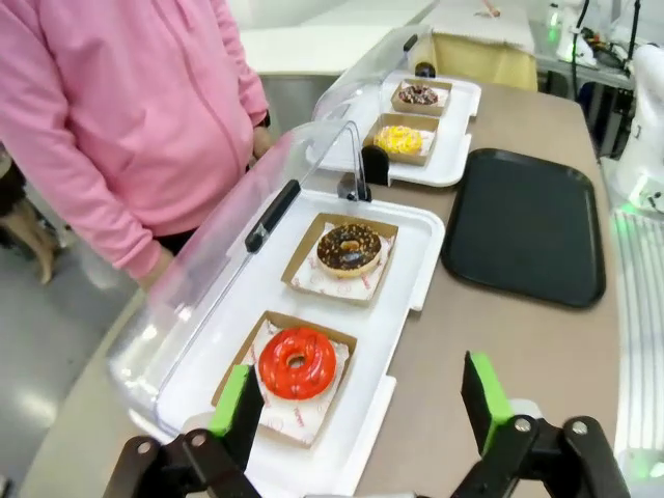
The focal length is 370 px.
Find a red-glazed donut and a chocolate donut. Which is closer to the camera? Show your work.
Red-glazed donut: at (288, 381), depth ≈ 40.6 cm
Chocolate donut: at (349, 249), depth ≈ 53.3 cm
Compare the depths: 40.6 < 53.3
Closer to the camera: red-glazed donut
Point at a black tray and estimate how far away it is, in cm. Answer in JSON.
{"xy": [522, 238], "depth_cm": 54.9}
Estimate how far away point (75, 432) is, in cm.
42.1
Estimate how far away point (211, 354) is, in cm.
47.9
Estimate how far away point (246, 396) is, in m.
0.12
